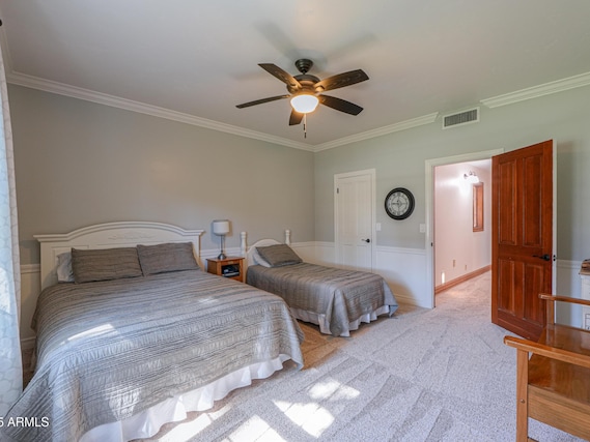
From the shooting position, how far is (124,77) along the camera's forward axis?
2.89 meters

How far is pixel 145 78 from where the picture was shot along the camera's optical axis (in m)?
2.90

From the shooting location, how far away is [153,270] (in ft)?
10.8

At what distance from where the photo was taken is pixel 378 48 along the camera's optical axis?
231 centimetres

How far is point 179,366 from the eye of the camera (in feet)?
6.17

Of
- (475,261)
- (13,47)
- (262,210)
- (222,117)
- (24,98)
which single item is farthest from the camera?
(475,261)

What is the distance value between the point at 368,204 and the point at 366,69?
240cm

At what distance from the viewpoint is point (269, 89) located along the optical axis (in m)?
3.08

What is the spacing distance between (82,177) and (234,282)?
6.93ft

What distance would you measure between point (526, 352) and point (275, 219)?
3.94 meters

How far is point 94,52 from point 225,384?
2.91 meters

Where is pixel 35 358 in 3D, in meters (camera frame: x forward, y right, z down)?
(2.28, -1.99, 1.06)

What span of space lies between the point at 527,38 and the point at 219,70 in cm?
261

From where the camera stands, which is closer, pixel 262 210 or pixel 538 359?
pixel 538 359

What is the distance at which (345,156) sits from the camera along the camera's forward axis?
500cm

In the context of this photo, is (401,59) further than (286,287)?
No

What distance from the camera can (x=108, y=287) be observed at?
2.74 metres

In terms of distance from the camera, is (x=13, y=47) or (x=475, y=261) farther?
(x=475, y=261)

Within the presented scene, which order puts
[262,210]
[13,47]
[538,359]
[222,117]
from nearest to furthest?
[538,359], [13,47], [222,117], [262,210]

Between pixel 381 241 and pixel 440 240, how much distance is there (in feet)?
4.00

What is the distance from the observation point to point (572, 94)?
279cm

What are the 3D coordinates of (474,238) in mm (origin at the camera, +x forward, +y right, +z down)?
(6059, 3962, 387)

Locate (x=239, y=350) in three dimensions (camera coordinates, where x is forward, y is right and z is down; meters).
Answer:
(2.15, -0.42, 0.98)
